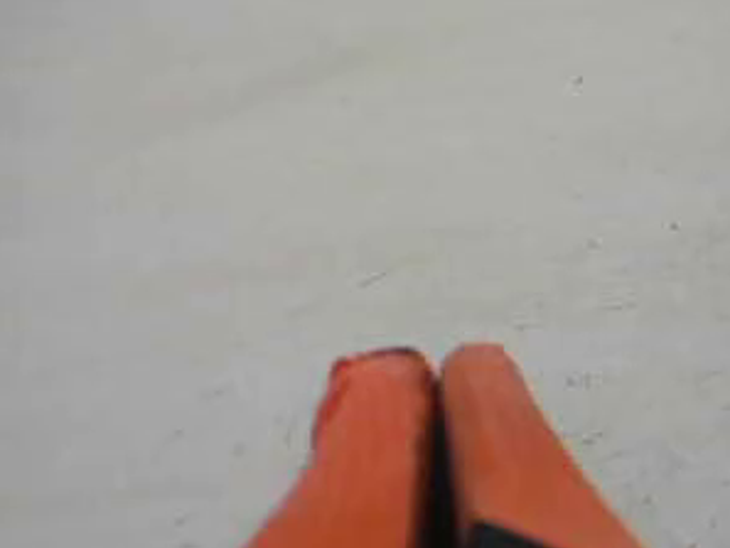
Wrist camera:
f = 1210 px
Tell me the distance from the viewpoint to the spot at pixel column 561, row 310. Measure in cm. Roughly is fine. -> About 37 cm.
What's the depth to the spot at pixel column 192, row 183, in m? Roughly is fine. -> About 0.45 m.
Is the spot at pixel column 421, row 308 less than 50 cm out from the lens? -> Yes.
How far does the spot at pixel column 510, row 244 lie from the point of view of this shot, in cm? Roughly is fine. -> About 40 cm.
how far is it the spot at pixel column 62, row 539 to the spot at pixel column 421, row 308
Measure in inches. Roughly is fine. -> About 5 in.
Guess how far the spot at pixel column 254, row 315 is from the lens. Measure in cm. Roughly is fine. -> About 39 cm.
